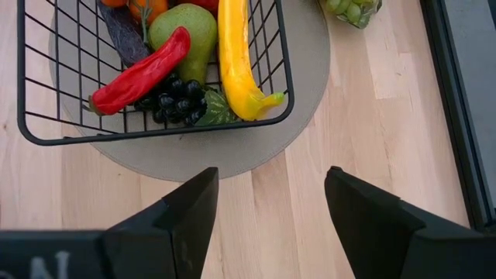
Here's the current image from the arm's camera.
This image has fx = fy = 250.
Let me know the depth of the red pepper. (Unit: mm) Format: JSON
Answer:
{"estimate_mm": 258}
Please work out how wide the red pepper is. (Unit: mm) Format: JSON
Answer:
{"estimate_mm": 29}
Please give distance of the banana @ (233, 62) from the pear @ (187, 27). (Unit: mm) Format: JSON
Answer:
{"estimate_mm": 68}
How long is the red pepper in reality in mm? Format: JSON
Answer:
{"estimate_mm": 128}
Tell me the distance from the viewpoint to the pear. (Unit: mm) Format: JSON
Answer:
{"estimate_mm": 276}
